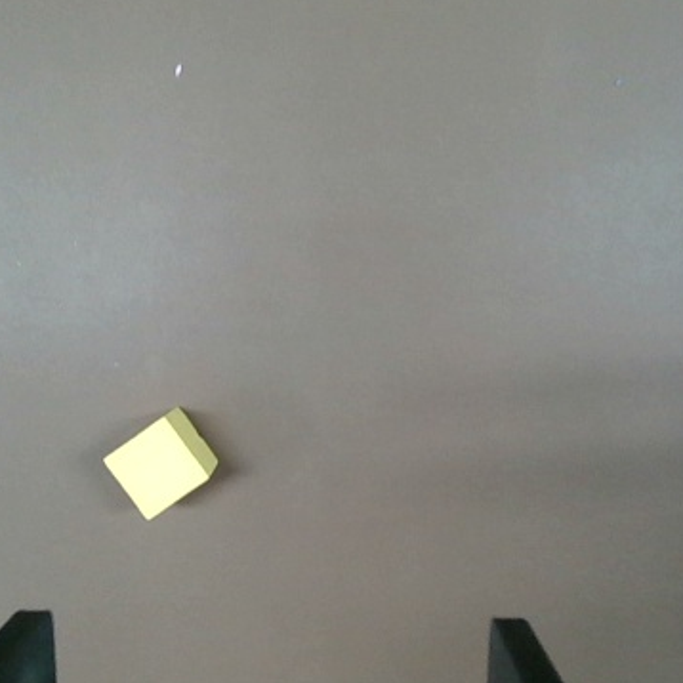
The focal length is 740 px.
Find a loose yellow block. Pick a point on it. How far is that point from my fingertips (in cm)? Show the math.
Where the fingertips would meet: at (272, 658), depth ≈ 16.4 cm
Loose yellow block: at (161, 462), depth ≈ 56.7 cm
Ahead = object depth - fingertip depth = 56.7 - 16.4 = 40.3 cm
Right of the fingertips ≈ -11.0 cm
Down from the fingertips ≈ 0.2 cm
Straight-line distance = sqrt(ahead^2 + right^2 + down^2) = sqrt(40.3^2 + (-11.0)^2 + 0.2^2) = 41.8 cm
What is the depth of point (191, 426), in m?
0.62
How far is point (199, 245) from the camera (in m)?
0.61
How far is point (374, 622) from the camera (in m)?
0.65
